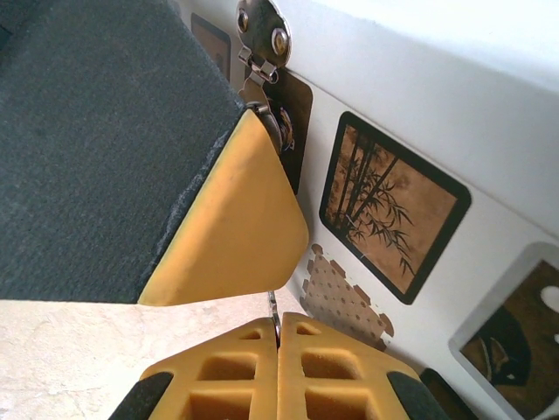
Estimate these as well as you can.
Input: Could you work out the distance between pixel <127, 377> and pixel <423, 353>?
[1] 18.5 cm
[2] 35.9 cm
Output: [1]
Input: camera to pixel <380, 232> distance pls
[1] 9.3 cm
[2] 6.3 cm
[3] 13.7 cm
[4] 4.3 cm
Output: [2]
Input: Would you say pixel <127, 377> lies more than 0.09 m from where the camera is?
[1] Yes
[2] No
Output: [1]
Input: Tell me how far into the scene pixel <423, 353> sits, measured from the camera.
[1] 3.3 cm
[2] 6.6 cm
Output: [2]
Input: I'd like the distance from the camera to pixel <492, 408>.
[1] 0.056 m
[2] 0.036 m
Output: [1]
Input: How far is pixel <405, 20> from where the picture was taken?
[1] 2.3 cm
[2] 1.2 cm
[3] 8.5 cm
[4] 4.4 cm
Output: [4]
